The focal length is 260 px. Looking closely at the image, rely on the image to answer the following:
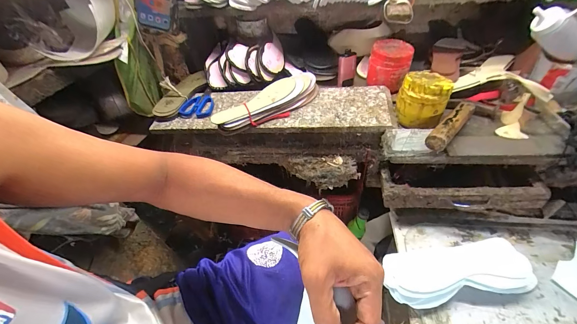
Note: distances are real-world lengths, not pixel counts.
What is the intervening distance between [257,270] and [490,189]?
47.4 cm

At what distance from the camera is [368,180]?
65.6cm

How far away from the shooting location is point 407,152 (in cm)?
52.4

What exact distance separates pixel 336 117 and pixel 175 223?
852 millimetres

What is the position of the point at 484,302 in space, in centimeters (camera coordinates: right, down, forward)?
(34.3, 24.6, 45.6)

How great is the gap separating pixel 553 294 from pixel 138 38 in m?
1.02

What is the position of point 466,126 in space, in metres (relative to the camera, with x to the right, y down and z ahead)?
(0.380, -0.077, 0.558)

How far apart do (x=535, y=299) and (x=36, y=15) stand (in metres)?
1.15

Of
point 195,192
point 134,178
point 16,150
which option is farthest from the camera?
point 195,192

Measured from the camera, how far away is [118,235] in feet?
2.26

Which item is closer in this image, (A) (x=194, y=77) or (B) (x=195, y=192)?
(B) (x=195, y=192)

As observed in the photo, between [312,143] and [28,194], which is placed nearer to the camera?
[28,194]

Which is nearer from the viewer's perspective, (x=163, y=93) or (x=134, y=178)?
(x=134, y=178)

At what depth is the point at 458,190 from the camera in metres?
0.52

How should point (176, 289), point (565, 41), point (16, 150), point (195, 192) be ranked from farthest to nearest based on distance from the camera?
point (565, 41) > point (176, 289) > point (195, 192) > point (16, 150)

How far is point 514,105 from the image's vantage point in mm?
545

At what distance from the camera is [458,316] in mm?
444

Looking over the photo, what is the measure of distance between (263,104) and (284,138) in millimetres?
92

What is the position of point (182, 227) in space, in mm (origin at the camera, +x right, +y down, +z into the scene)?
(-442, 274, 1092)

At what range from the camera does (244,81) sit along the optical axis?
2.324ft

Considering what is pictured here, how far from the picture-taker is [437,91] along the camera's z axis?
1.634ft

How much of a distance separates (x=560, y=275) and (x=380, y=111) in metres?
0.44

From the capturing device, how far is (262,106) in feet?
1.98
